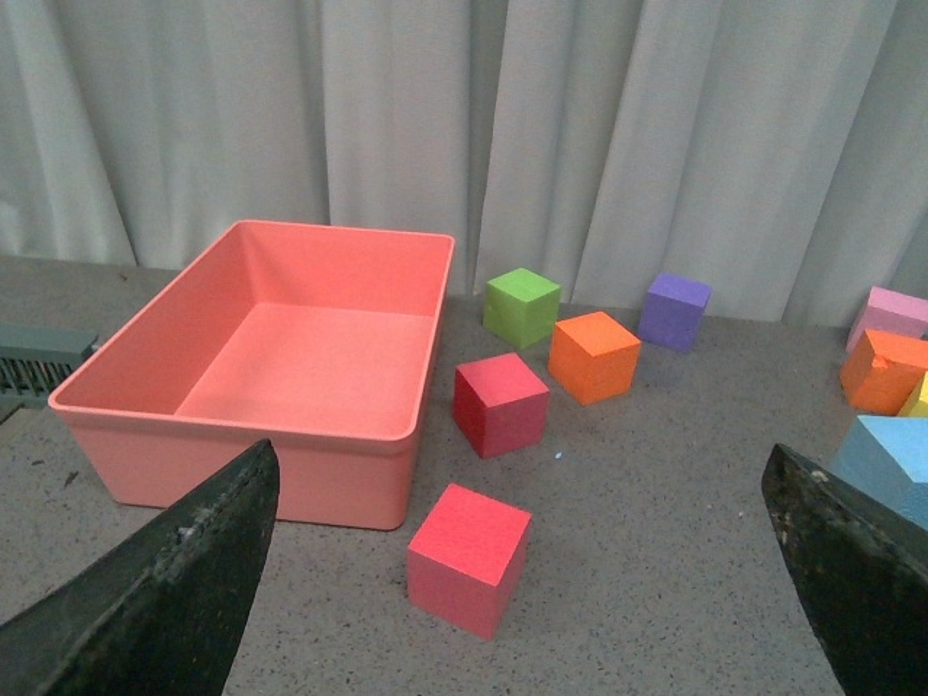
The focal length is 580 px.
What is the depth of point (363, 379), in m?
0.574
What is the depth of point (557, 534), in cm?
42.9
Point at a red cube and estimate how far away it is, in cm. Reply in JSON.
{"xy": [469, 558], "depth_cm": 33.8}
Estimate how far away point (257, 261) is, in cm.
65.7
